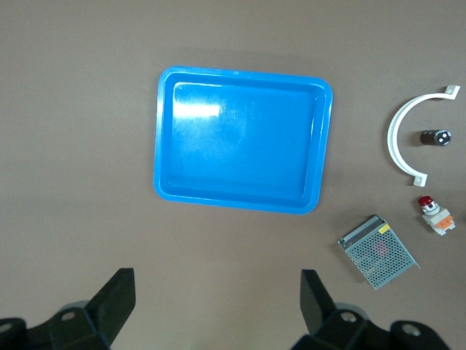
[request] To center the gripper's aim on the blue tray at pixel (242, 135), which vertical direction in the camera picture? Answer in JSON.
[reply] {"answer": "up"}
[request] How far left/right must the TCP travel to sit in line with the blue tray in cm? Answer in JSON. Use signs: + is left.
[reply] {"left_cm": -2.3}
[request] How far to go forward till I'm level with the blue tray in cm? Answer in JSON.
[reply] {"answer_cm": 42.4}
